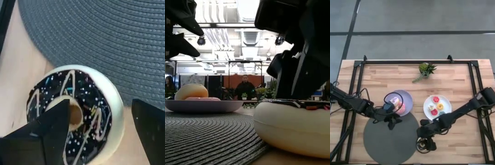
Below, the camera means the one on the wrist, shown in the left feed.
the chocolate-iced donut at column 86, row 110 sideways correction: 1.3 cm to the left
